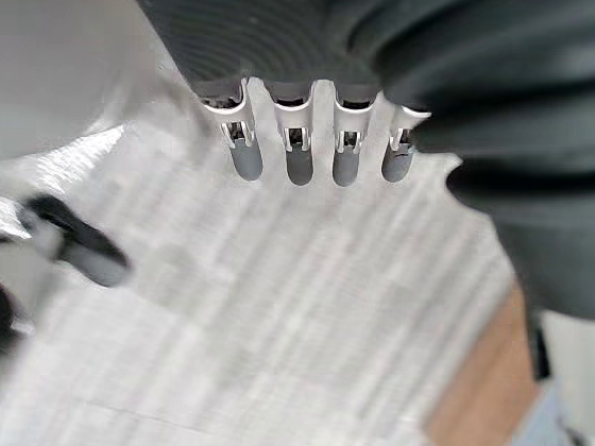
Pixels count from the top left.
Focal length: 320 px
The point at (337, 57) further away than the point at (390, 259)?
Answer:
no
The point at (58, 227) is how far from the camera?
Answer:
529 mm
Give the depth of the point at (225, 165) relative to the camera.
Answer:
583 mm
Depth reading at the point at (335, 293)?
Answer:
681 mm
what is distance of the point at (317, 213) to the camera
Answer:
639 mm
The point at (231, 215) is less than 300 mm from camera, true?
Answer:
no
